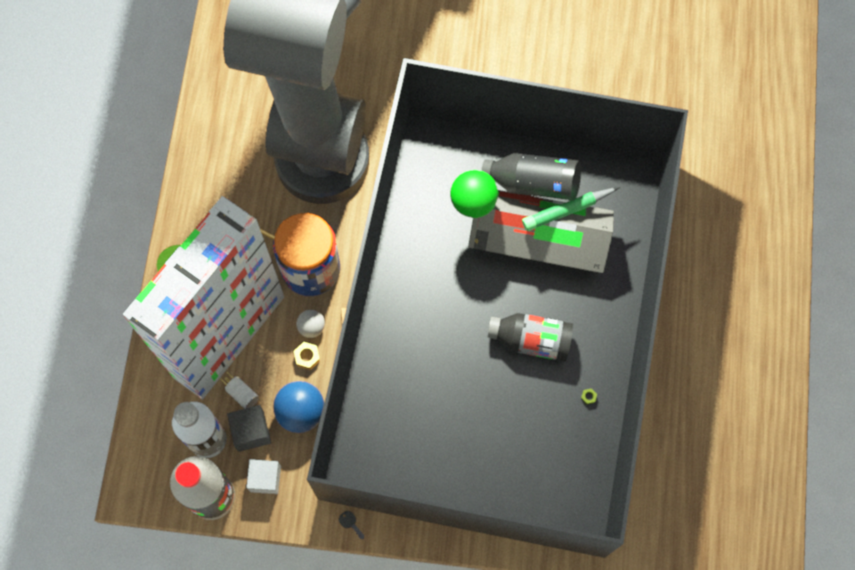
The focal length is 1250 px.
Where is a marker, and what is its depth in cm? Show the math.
Pixel: (565, 208)
Edges: (523, 226), (620, 187)
Apparent size = √((620 - 523)² + (226 - 187)²) = 105 px
Physical size ≈ 15.2 cm
Depth = focal length × physical size / apparent size = 1250 × 15.2 / 105 = 181.0 cm
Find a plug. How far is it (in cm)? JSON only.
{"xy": [240, 392], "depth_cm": 173.4}
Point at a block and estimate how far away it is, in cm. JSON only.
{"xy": [264, 476], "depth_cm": 169.3}
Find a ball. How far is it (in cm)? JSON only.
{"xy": [310, 323], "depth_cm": 175.9}
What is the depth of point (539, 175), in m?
1.721
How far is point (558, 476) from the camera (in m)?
1.728
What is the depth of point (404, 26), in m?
1.950
